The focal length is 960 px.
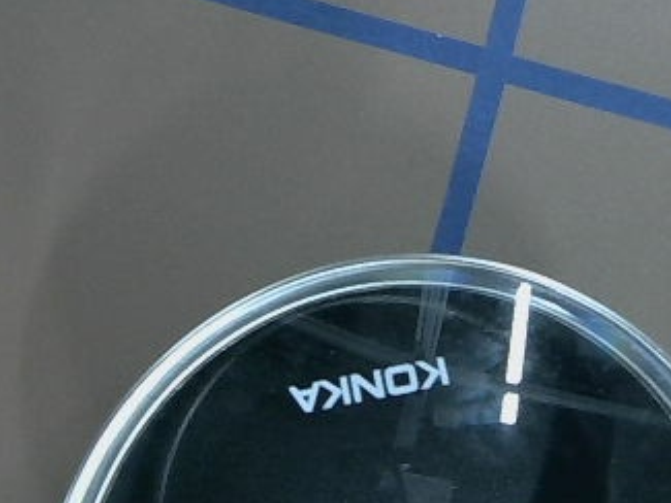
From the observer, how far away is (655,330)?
12.79 inches

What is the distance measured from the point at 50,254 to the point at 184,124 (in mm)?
61

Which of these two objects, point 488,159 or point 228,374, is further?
point 488,159

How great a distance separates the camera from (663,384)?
233mm

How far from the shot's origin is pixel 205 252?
12.54 inches

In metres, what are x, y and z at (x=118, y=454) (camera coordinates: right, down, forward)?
(-0.051, 0.047, 0.227)

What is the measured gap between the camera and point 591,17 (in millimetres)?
324

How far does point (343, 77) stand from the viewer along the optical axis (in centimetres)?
32.0

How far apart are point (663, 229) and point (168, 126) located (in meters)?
0.171

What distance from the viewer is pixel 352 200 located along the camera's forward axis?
12.61 inches

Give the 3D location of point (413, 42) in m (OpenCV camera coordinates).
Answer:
(0.027, -0.071, 0.321)

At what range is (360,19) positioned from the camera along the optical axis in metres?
0.321

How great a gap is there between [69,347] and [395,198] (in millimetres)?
118

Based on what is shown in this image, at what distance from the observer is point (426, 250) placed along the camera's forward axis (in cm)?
32.3

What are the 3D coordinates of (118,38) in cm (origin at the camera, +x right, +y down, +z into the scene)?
(-7.2, -7.1, 31.7)

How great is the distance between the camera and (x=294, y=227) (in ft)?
1.048

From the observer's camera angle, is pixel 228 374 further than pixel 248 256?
No

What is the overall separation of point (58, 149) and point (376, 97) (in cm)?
10.7

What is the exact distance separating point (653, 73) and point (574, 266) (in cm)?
7.2

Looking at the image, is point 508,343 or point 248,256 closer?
point 508,343

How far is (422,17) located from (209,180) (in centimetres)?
9.1
